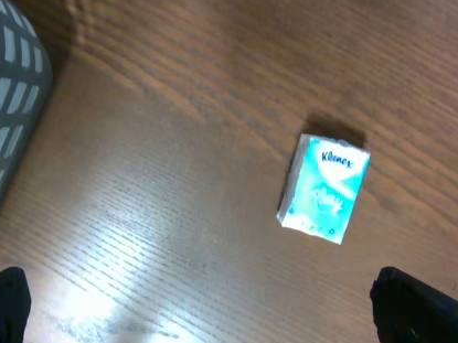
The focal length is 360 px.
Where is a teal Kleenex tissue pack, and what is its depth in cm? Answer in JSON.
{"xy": [330, 162], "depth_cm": 27.2}
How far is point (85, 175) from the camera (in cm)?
31.0
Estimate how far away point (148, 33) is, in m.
0.297
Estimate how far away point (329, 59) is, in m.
0.293
